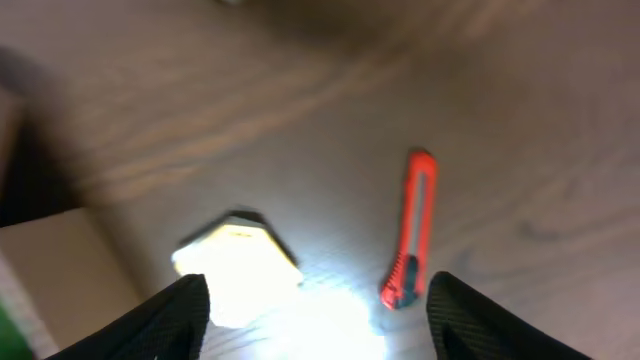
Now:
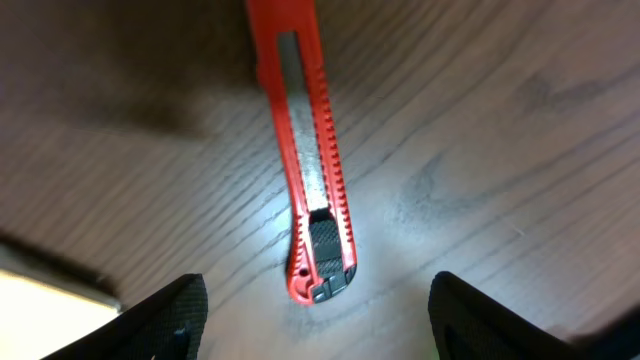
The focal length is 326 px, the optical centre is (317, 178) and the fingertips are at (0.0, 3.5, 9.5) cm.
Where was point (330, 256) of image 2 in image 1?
[409, 282]
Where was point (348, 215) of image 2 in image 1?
[424, 263]
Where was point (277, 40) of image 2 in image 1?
[418, 174]
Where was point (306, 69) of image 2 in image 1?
[426, 188]
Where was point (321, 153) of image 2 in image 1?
[421, 227]
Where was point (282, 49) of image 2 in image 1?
[419, 178]
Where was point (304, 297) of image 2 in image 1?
[388, 304]
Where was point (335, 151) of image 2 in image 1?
[428, 227]
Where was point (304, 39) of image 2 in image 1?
[428, 178]
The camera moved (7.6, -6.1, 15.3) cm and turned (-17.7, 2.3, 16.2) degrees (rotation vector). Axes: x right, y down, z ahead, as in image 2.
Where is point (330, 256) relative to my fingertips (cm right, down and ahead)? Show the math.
In image 1: (409, 282)
Lens distortion: small
Without the rotation = (409, 282) rotated by (17.7, -2.3, -16.2) degrees = (402, 152)
Parallax in y = 152 - 256 = -104 px
Pixels from centre = 152 - 178 = -26 px
Depth = (focal length · move down - pixels from centre · move ahead) / parallax = (326 · (-6.1) - (-26) · 15.3) / (-104) = (-1988.6 - (-397.8)) / (-104) = -1590.8 / (-104) = 15.3 cm
Right of the camera = (x - centre x) · depth / focal length = (330 - 317) · 15.3 / 326 = 0.6 cm
Down from the camera = (y - centre y) · depth / focal length = (256 - 178) · 15.3 / 326 = 3.7 cm
Offset = (right, down, depth) - fingertips = (0.6, 3.7, 15.3) - (0.0, 3.5, 9.5) = (0.6, 0.2, 5.8) cm
Would closing now pinch that exact spot? no
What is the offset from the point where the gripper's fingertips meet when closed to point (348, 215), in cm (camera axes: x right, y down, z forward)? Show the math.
In image 1: (424, 263)
Lens distortion: small
Without the rotation = (424, 263) rotated by (17.7, -2.3, -16.2) degrees = (413, 131)
Parallax in y = 131 - 215 = -84 px
Pixels from centre = 131 - 178 = -47 px
Depth = (focal length · move down - pixels from centre · move ahead) / parallax = (326 · (-6.1) - (-47) · 15.3) / (-84) = (-1988.6 - (-719.1)) / (-84) = -1269.5 / (-84) = 15.1 cm
Right of the camera = (x - centre x) · depth / focal length = (348 - 317) · 15.1 / 326 = 1.4 cm
Down from the camera = (y - centre y) · depth / focal length = (215 - 178) · 15.1 / 326 = 1.7 cm
Offset = (right, down, depth) - fingertips = (1.4, 1.7, 15.1) - (0.0, 3.5, 9.5) = (1.4, -1.8, 5.6) cm
Would closing now pinch that exact spot? no
